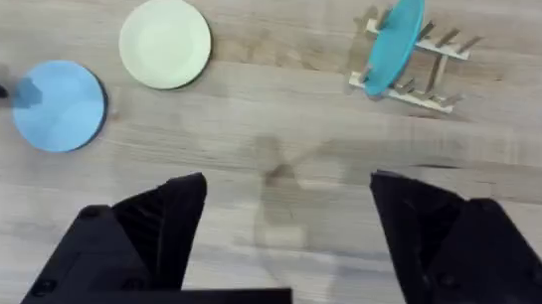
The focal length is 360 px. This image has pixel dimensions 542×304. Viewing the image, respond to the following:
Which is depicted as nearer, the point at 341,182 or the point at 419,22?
the point at 419,22

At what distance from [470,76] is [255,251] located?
0.343 metres

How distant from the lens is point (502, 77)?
0.436 meters

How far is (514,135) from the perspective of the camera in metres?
0.432

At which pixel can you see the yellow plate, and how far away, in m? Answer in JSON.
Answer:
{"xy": [165, 41], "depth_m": 0.462}

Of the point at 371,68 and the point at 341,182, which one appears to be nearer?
the point at 371,68

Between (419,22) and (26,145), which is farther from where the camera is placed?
(26,145)

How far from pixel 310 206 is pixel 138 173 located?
0.218 m

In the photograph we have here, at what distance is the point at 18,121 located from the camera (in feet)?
1.540

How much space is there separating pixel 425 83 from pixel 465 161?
0.352 ft

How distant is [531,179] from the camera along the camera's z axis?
42.9cm

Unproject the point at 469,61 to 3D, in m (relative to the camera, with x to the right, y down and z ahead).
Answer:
(0.246, -0.113, 0.440)

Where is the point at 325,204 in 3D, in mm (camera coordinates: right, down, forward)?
(67, 64, 445)

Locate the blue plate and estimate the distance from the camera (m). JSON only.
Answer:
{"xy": [60, 106], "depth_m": 0.468}

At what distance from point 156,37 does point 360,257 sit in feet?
1.224

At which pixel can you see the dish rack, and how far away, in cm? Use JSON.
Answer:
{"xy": [431, 75], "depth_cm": 44.2}

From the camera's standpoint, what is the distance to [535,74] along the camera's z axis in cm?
43.4

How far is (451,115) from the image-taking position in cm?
43.8

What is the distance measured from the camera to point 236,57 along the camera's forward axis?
1.507 feet

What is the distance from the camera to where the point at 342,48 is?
17.74 inches
